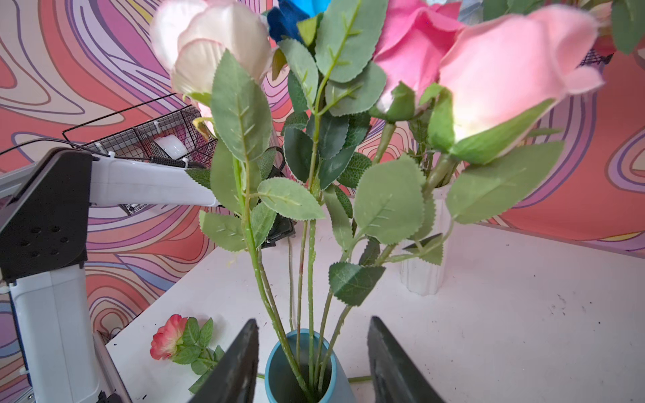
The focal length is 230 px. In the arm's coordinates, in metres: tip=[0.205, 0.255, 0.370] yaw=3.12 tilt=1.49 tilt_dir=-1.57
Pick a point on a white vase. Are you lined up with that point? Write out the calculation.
White vase: pixel (422, 275)
Going straight down, the gripper lands: below the image
Offset right in the image ≈ 0.164 m
Offset up in the image ≈ 0.258 m
Image right, in the arm's axes = (cos(yaw), sin(yaw)) = (cos(3.12), sin(3.12)) = (-1.000, 0.022)
Image up, in the arm's axes = (-sin(yaw), cos(yaw)) = (-0.022, -1.000)
Move = offset right · image right + offset up · image up = 0.164 · (-1.000, 0.022) + 0.258 · (-0.022, -1.000) = (-0.170, -0.254) m
Target = tip + move = (0.205, 0.255) + (-0.170, -0.254) = (0.035, 0.001) m
Length of the move = √((-0.170)² + (-0.254)²) = 0.306 m
Lined up (within 0.02 m)? 0.306 ≥ 0.02, so no
